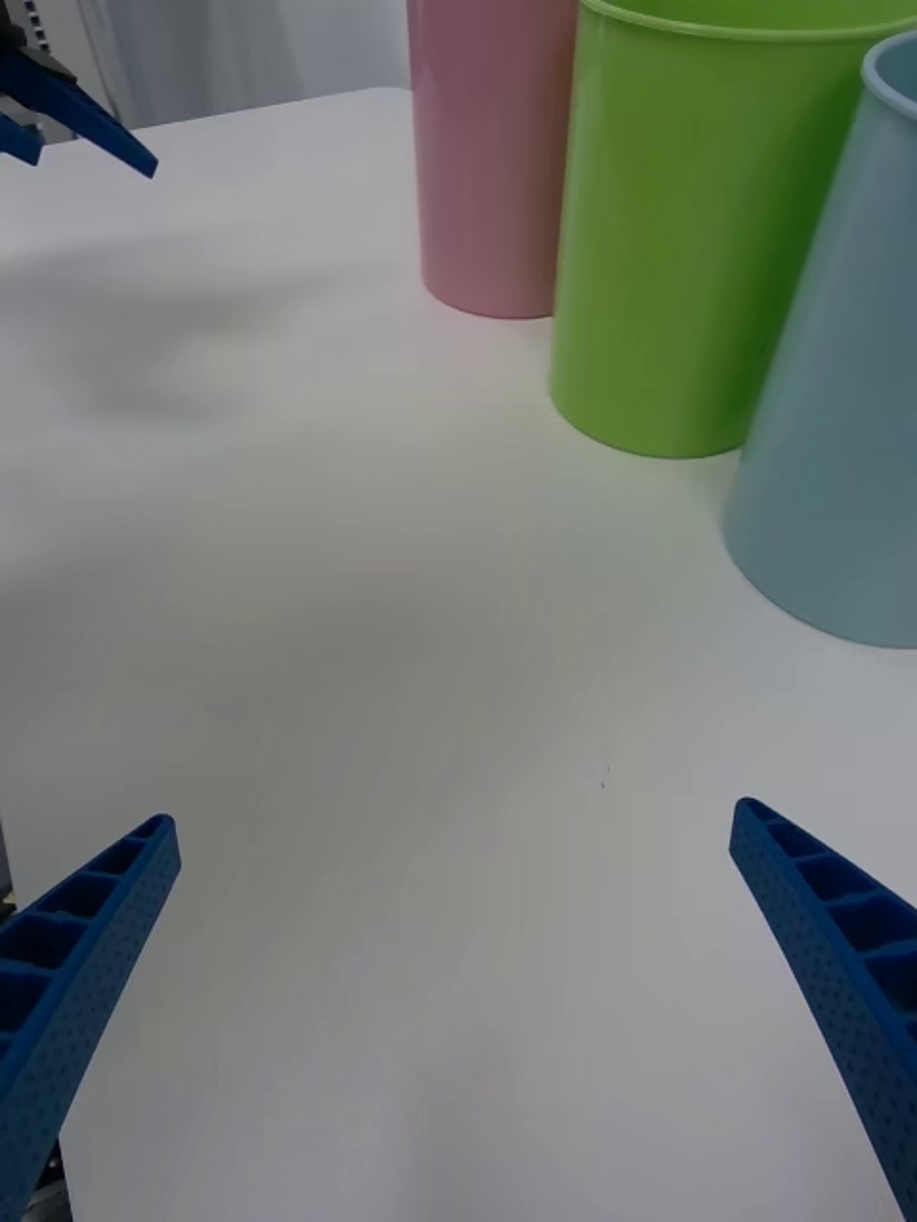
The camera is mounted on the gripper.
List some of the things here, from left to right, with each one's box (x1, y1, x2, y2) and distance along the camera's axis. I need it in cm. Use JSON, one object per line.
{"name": "pink bin", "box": [409, 0, 579, 319], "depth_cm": 46.1}
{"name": "green bin", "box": [552, 0, 917, 458], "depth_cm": 33.3}
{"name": "light blue bin", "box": [724, 32, 917, 647], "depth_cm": 34.4}

